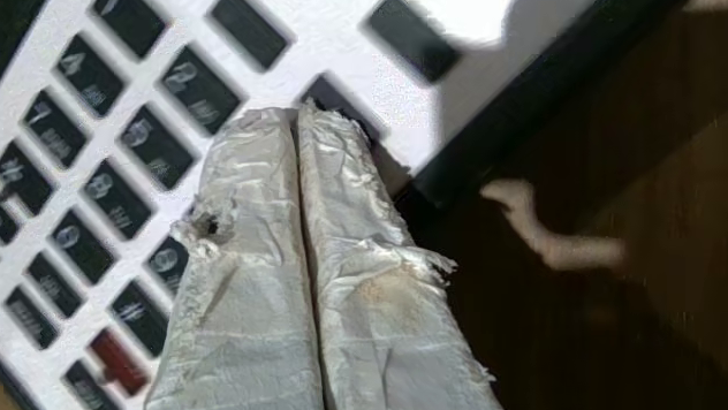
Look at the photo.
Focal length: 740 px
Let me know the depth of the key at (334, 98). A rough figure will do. The depth is 0.13 meters.
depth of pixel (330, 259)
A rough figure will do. Estimated at 0.09 meters.
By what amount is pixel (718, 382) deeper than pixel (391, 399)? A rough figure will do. Around 0.09 meters deeper.
